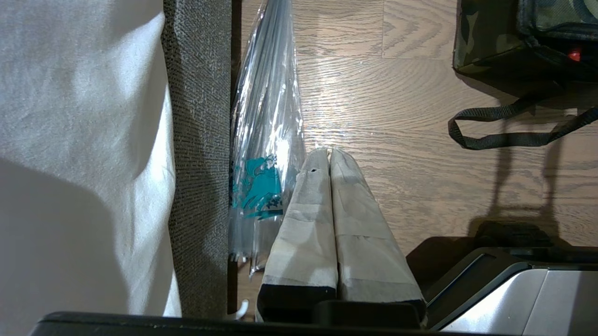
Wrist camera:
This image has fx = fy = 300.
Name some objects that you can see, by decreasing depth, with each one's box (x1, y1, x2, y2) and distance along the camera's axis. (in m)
clear plastic bag: [229, 0, 306, 275]; 0.497 m
camouflage bag: [449, 0, 598, 150]; 0.432 m
gray fabric sofa: [162, 0, 231, 318]; 0.309 m
white cloth: [0, 0, 181, 336]; 0.168 m

